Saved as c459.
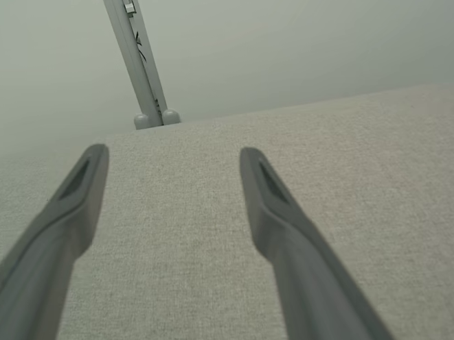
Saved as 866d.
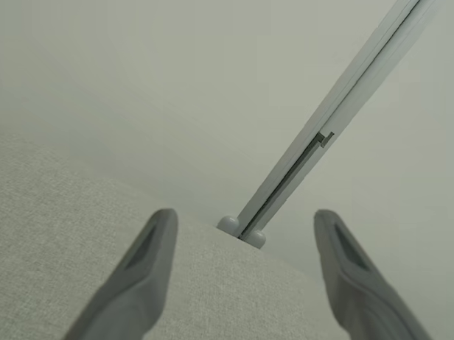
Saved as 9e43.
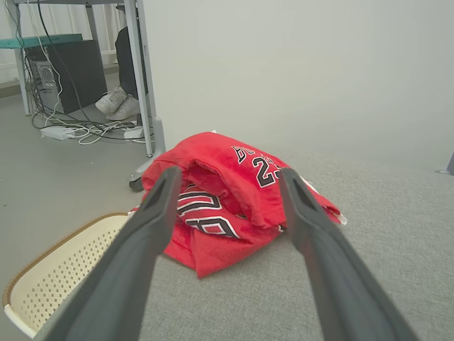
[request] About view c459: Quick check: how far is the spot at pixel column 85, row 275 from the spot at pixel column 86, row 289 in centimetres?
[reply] 1.4 centimeters.
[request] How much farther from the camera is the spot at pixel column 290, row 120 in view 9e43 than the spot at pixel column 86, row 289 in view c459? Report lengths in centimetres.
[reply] 53.4 centimeters.
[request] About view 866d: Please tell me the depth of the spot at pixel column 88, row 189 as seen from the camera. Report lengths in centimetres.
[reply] 38.6 centimeters.
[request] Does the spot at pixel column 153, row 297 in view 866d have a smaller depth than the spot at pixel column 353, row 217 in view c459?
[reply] Yes.
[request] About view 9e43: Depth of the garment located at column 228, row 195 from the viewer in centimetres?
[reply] 25.4 centimeters.
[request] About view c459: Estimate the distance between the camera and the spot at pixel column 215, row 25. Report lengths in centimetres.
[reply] 63.2 centimeters.
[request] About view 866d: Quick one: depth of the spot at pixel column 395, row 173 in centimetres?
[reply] 70.6 centimeters.
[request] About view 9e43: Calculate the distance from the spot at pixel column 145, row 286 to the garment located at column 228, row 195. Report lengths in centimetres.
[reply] 18.3 centimeters.
